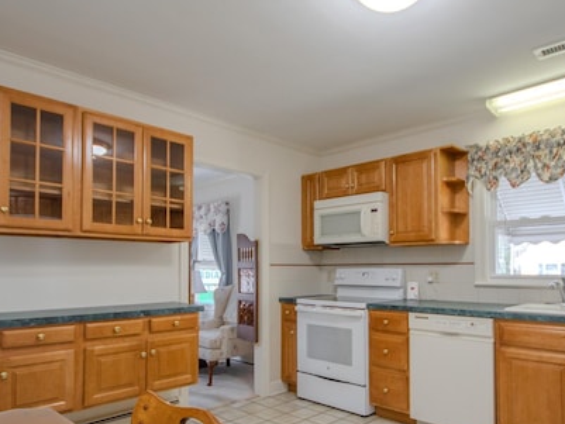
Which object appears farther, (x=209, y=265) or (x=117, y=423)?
(x=209, y=265)

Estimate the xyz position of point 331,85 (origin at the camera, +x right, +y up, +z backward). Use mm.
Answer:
(361, 891, -3152)

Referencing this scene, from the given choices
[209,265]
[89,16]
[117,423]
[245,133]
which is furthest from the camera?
[209,265]

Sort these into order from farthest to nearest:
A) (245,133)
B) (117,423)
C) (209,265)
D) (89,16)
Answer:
(209,265) → (245,133) → (117,423) → (89,16)

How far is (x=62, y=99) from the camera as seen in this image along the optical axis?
10.1ft

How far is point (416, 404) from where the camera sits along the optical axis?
3.08m

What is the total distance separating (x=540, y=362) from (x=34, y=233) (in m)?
3.14

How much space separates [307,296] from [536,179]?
2363 mm

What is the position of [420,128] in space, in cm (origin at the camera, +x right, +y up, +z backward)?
(127, 75, -396)

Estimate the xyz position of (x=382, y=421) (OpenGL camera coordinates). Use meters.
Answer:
(0.80, -1.66, -3.29)

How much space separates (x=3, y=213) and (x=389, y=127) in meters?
3.03

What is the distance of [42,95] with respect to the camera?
3.00m

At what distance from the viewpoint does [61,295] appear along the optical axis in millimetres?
2966

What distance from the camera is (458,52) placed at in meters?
2.62

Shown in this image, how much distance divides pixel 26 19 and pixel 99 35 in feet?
1.12

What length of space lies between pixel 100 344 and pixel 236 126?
7.17ft

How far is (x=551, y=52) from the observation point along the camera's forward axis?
2.55 metres

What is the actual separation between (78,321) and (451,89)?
9.54 ft

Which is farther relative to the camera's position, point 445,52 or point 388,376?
point 388,376

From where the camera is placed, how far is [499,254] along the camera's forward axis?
11.2ft

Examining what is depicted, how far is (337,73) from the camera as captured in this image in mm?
2974

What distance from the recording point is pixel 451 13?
2233 millimetres

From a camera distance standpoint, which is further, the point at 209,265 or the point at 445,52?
the point at 209,265
